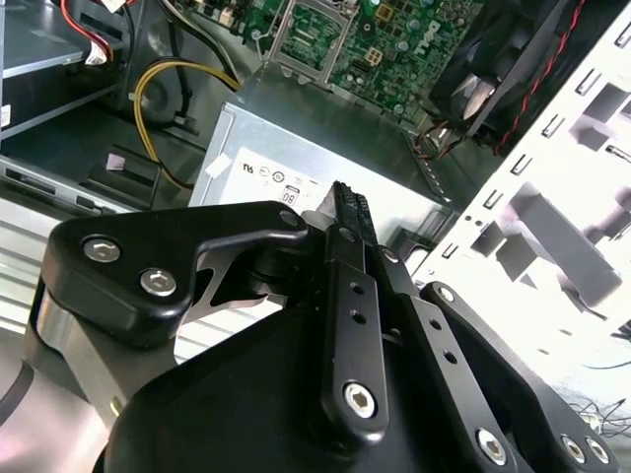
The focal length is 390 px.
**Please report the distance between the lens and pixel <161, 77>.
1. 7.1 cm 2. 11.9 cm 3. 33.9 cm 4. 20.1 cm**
3

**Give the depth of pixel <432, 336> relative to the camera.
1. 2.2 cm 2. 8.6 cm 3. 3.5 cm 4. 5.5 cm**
2

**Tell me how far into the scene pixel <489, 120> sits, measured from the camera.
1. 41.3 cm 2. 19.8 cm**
2

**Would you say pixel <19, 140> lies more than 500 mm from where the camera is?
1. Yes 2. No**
2

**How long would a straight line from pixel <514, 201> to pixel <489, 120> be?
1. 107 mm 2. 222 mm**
2

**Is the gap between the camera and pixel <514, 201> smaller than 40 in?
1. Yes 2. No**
1

